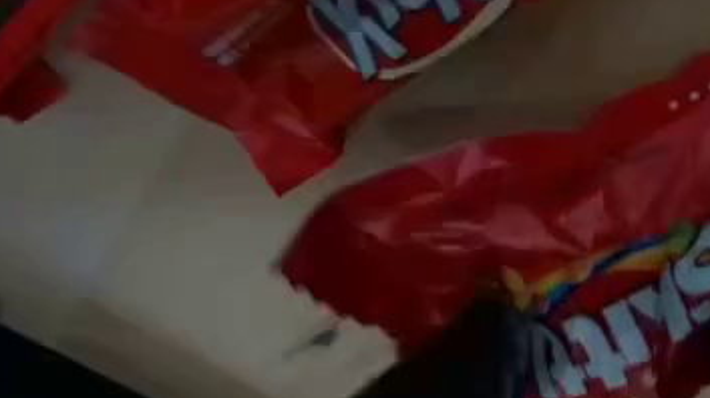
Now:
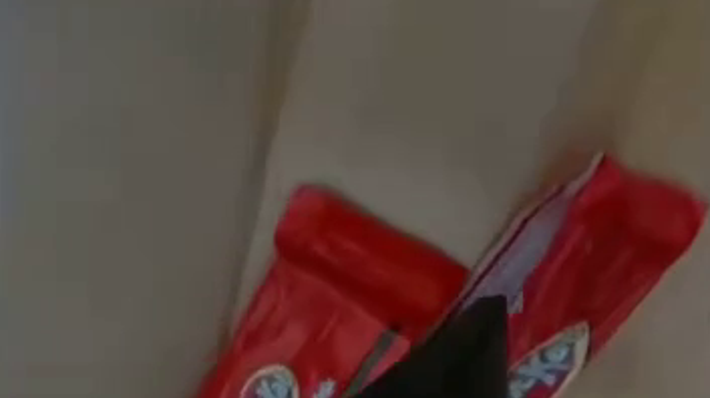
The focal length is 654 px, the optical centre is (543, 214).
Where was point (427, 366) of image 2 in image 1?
on the gripper
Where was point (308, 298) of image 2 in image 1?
out of view
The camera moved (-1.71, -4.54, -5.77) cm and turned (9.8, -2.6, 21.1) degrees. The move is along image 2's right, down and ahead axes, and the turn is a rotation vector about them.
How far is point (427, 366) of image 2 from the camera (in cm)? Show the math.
Same point in image 1: it moves with the camera, so can't triangulate
Depth ≈ 7.9 cm
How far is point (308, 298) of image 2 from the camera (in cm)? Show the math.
Same point in image 1: out of view, so can't triangulate
Depth ≈ 13.0 cm
